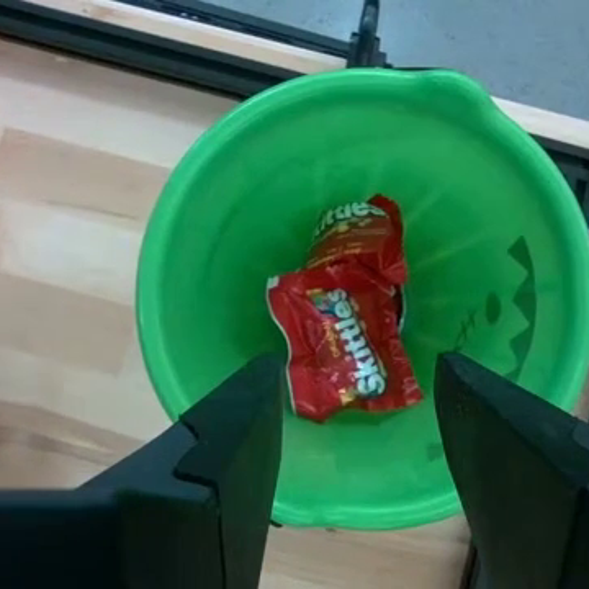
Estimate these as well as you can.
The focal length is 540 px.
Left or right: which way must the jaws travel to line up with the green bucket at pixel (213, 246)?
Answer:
left
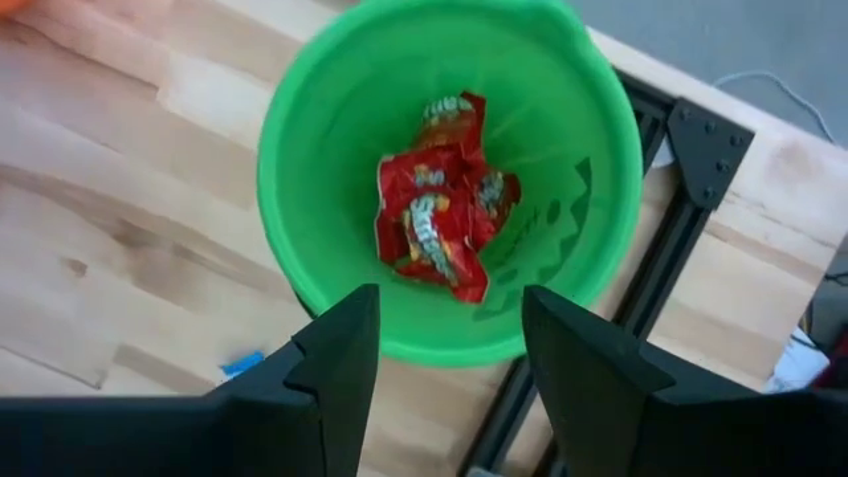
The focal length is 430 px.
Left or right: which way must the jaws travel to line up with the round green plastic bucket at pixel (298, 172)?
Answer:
left
